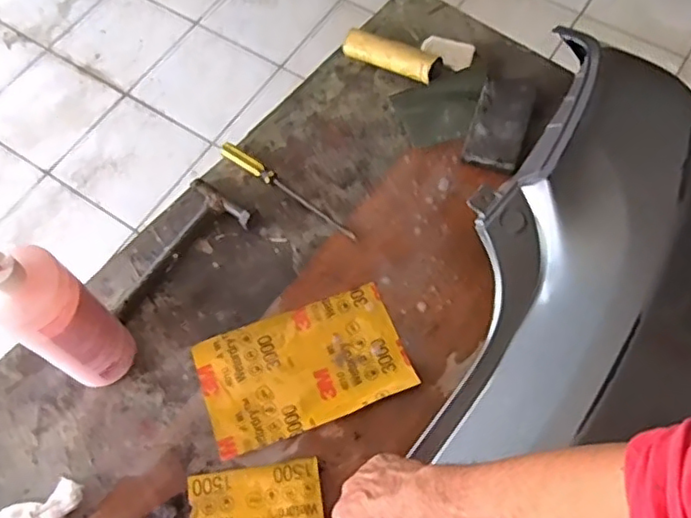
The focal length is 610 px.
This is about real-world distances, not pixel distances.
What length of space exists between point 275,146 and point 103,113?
950 mm

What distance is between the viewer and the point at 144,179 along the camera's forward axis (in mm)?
1498

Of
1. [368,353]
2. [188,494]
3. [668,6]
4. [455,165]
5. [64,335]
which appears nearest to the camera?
[64,335]

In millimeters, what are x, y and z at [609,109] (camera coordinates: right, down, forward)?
(312, -177, 737)

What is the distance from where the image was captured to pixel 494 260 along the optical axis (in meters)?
0.68

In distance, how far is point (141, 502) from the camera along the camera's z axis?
0.64 meters

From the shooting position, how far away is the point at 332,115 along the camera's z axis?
2.802 feet

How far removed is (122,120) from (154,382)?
106.7 centimetres

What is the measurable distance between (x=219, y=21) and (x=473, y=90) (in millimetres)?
1092

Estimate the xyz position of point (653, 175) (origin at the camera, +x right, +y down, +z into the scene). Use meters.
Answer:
(0.342, -0.093, 0.695)

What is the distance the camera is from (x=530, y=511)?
0.41 m

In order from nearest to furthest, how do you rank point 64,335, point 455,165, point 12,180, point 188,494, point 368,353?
1. point 64,335
2. point 188,494
3. point 368,353
4. point 455,165
5. point 12,180

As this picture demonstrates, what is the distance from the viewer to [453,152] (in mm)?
813

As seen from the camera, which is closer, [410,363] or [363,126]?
[410,363]

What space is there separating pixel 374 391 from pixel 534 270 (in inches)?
8.68

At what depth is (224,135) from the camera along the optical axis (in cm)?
155.5

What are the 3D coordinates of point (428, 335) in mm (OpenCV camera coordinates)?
(96, 88, 712)

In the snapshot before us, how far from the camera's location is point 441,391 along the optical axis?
685 mm

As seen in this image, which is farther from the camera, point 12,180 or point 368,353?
point 12,180

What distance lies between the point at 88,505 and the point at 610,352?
557mm

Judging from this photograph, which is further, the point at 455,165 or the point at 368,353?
the point at 455,165

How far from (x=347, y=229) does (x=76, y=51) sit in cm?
127.6

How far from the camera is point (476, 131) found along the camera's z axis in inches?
31.59
